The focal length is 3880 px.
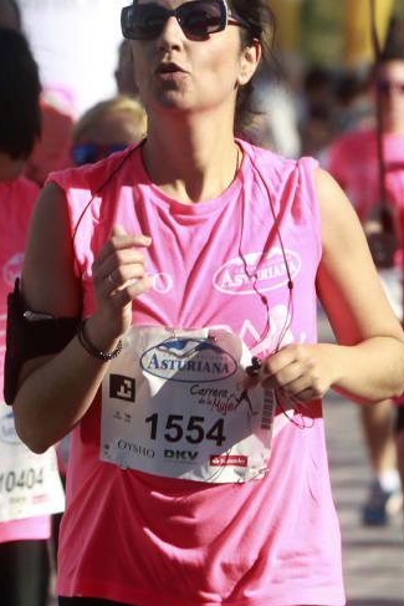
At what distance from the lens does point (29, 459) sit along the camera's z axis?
29.6 feet

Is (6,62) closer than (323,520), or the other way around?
(323,520)

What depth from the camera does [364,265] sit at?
6931 mm

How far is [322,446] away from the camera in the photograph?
22.7 ft

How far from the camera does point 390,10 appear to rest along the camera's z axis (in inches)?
1127

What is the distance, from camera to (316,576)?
669cm

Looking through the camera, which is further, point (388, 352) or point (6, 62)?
point (6, 62)

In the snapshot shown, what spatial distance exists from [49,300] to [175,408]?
284 mm

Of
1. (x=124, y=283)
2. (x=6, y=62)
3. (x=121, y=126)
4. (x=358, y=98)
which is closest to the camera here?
(x=124, y=283)

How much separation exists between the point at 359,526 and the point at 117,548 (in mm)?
12752

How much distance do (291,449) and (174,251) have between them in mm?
396

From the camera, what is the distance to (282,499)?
6.64 m

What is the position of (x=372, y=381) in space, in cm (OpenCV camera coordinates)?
(29, 14, 671)

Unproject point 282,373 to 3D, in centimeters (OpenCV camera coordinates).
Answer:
(13, 11, 616)

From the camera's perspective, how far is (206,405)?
662cm

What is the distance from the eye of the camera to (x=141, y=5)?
668 cm

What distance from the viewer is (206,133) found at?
267 inches

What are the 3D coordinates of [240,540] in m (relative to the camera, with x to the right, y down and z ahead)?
(0.07, 0.40, 6.57)

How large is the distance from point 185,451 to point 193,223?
42cm

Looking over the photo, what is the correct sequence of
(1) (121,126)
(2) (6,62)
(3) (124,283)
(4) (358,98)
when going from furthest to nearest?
(4) (358,98)
(1) (121,126)
(2) (6,62)
(3) (124,283)

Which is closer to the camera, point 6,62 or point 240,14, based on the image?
point 240,14

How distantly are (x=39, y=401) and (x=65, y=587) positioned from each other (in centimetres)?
48

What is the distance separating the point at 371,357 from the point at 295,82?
6014cm
